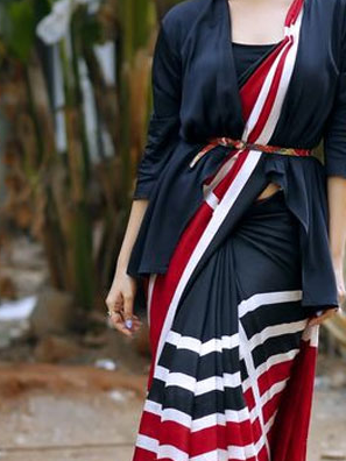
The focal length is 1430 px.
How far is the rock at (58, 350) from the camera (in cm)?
655.9
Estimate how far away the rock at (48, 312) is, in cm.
677.0
